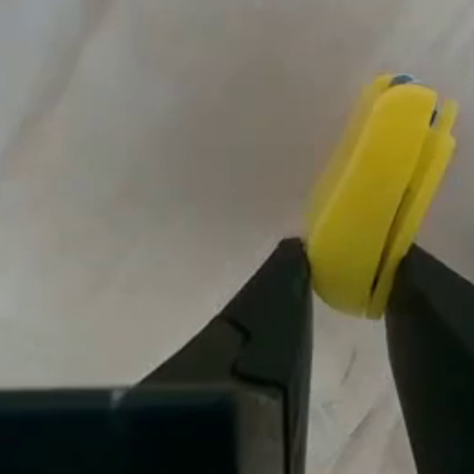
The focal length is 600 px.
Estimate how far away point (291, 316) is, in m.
0.07
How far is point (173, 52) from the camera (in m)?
0.11
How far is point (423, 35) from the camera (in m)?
0.12
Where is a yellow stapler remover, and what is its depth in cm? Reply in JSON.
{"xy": [388, 162], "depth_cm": 8.9}
